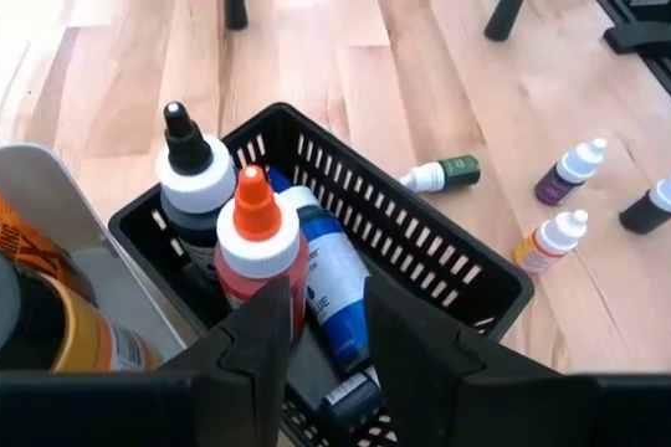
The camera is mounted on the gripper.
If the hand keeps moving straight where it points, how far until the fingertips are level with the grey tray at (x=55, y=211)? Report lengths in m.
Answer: 0.090 metres.
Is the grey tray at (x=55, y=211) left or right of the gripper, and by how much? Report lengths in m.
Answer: 0.127 metres to the left or so.
